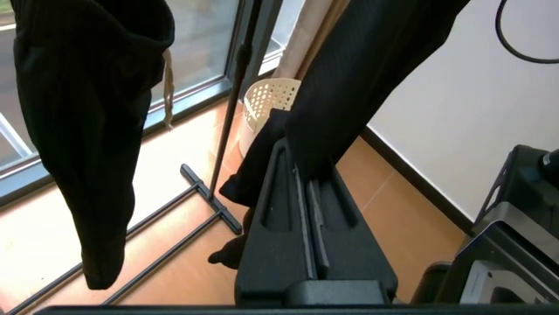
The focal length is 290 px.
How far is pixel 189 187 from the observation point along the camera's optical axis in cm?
126.5

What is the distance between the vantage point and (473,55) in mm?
1147

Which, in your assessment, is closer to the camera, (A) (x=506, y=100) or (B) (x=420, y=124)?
(A) (x=506, y=100)

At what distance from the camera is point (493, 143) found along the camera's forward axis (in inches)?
49.46

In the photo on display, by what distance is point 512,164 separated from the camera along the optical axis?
57.1cm

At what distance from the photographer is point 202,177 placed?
131.9 cm

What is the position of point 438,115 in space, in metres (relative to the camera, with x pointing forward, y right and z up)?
(1.363, 0.786, 0.200)

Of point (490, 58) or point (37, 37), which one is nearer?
point (37, 37)

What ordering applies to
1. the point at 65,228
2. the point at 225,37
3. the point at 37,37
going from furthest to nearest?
1. the point at 225,37
2. the point at 65,228
3. the point at 37,37

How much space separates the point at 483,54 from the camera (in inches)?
44.20

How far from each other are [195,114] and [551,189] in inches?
54.53

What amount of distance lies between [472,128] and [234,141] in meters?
1.138

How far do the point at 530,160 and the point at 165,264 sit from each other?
115.1 centimetres

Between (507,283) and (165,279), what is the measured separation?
103.4 cm

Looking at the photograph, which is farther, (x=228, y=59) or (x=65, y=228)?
(x=228, y=59)

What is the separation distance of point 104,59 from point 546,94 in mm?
1428

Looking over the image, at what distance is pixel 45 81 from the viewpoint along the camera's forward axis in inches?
7.79

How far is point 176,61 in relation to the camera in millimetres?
1300

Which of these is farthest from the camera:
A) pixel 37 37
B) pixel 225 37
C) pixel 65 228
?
pixel 225 37

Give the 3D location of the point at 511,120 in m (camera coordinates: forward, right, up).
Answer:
(1.165, 0.983, 0.150)

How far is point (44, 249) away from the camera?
100.3cm

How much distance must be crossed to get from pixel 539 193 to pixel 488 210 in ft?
0.366

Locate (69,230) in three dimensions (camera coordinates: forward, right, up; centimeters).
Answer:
(105.3, -77.5, -27.9)
